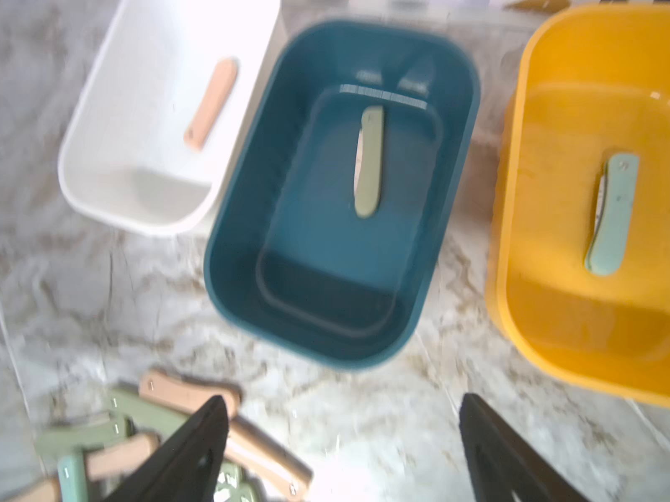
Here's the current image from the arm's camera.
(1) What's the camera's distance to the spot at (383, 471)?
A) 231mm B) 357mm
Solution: A)
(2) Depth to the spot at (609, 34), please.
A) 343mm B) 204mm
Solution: B)
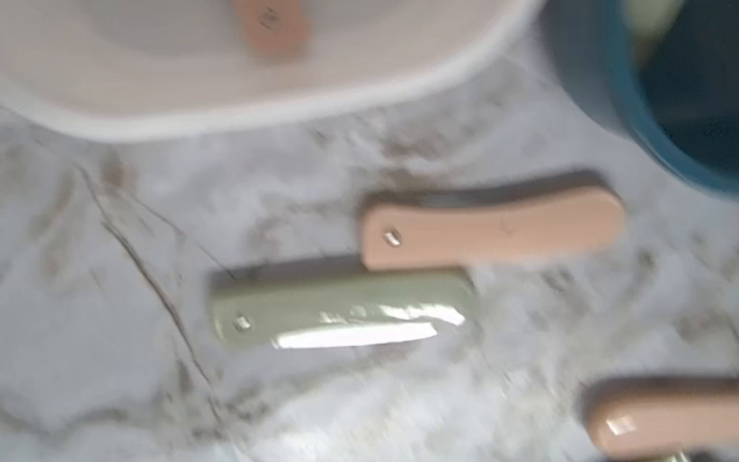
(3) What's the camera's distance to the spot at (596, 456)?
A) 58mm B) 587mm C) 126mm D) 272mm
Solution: D)
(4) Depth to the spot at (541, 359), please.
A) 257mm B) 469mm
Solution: A)
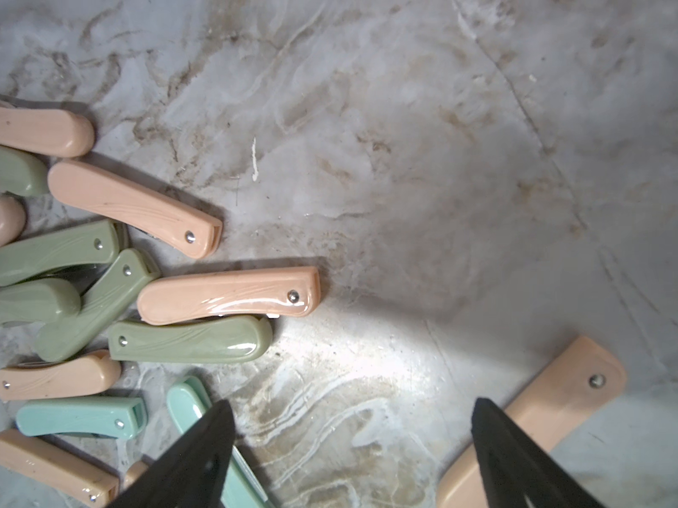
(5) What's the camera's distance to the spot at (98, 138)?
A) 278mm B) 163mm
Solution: B)
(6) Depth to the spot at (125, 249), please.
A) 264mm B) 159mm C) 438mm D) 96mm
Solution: B)
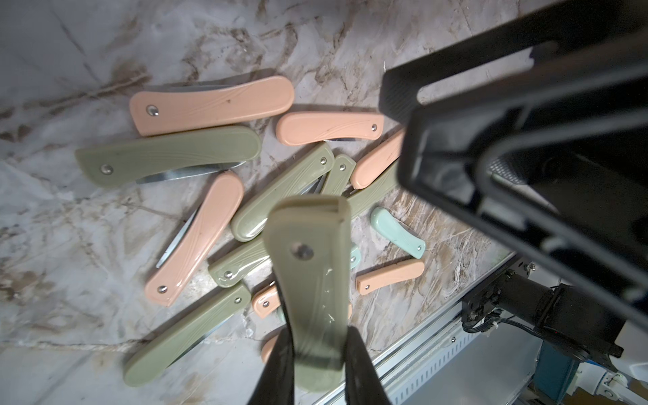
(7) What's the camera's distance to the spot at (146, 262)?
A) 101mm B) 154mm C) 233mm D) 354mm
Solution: B)
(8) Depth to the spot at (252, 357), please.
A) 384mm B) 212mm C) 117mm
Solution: B)
